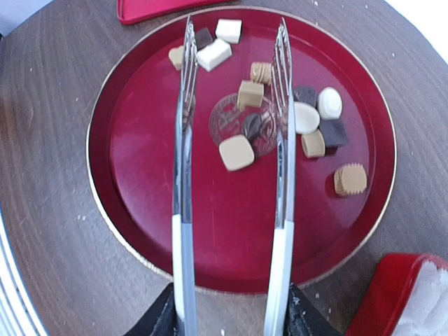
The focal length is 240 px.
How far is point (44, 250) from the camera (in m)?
0.191
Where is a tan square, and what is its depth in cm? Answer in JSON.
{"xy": [236, 152], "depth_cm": 20.4}
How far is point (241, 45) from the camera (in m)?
0.252
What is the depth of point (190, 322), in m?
0.069
